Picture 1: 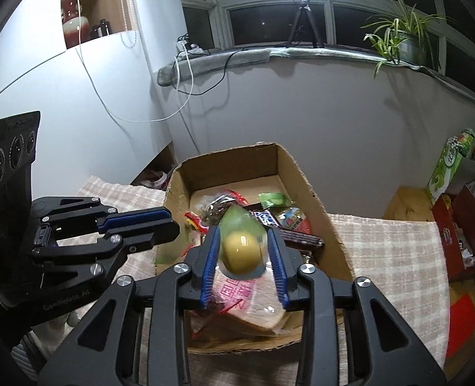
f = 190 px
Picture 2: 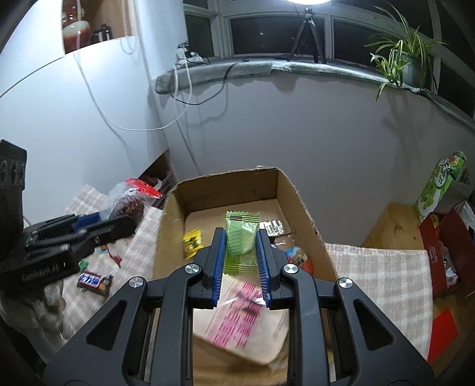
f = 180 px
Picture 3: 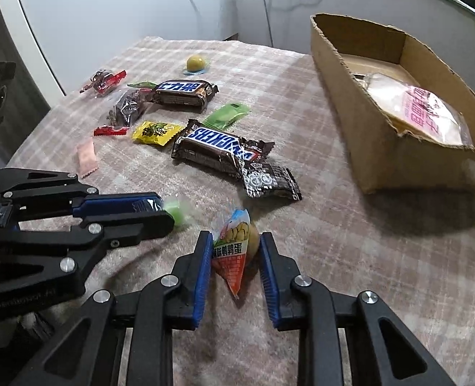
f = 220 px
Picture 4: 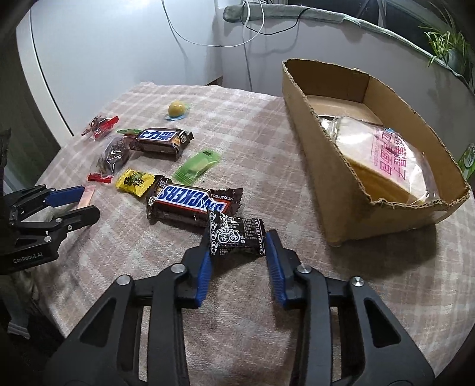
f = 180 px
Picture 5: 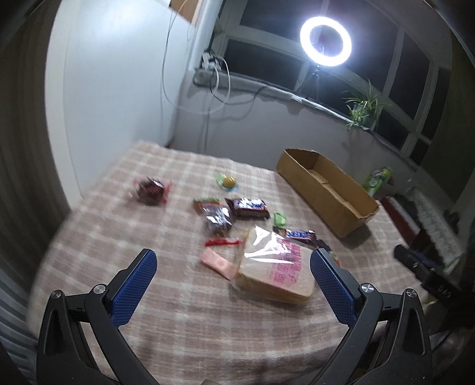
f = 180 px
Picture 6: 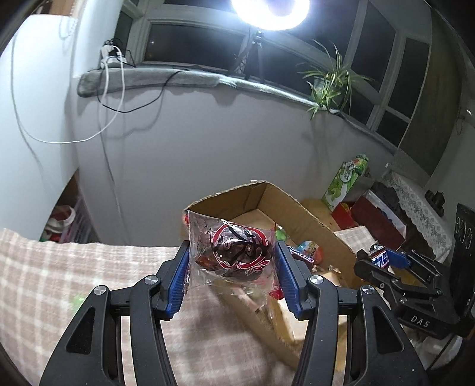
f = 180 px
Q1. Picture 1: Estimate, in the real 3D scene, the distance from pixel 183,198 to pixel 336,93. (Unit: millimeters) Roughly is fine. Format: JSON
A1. {"answer_mm": 481}

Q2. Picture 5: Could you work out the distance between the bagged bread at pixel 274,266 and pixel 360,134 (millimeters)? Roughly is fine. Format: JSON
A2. {"answer_mm": 895}

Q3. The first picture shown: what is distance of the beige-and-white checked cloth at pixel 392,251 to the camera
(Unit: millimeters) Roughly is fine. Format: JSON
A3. {"answer_mm": 178}

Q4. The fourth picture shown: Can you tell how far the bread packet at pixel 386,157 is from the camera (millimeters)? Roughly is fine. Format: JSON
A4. {"answer_mm": 113}

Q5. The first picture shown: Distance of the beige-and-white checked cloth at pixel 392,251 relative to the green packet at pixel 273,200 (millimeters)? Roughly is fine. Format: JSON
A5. {"answer_mm": 185}

